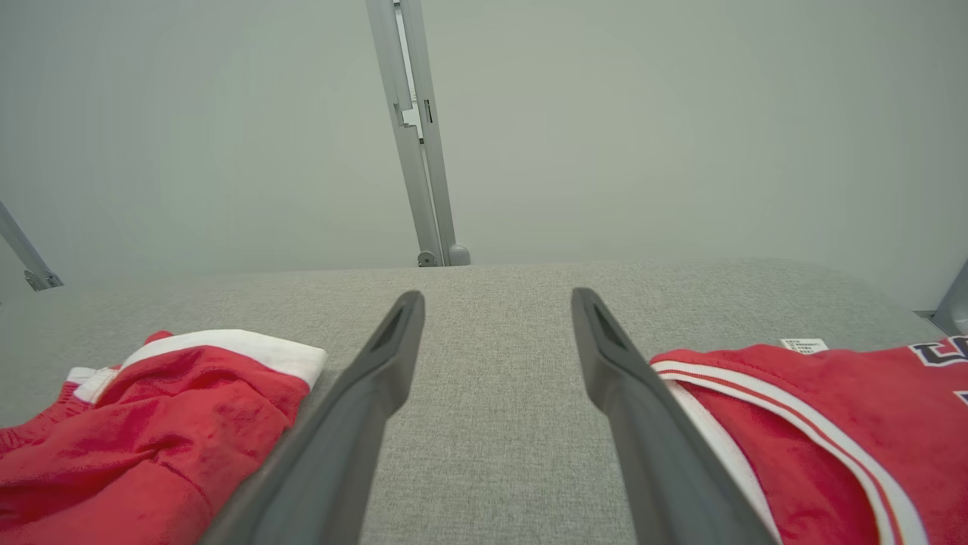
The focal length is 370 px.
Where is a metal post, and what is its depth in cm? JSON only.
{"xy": [416, 151], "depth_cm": 63.5}
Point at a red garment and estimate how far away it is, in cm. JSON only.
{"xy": [817, 425], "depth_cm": 16.1}
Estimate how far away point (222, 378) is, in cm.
21.1
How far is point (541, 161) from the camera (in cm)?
62.2
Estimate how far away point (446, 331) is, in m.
0.30
